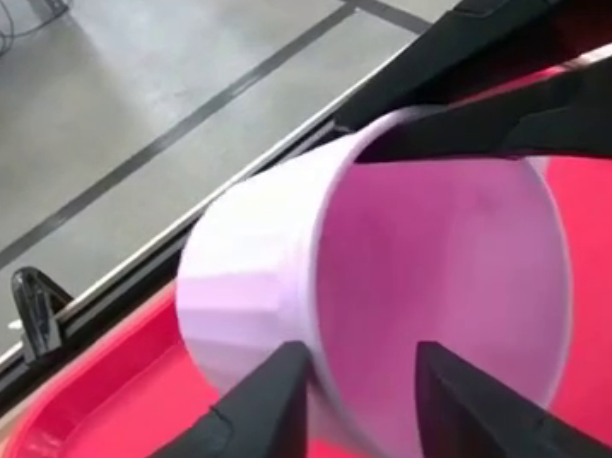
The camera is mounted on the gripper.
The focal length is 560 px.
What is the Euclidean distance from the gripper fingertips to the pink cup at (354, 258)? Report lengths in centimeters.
5.9 centimeters
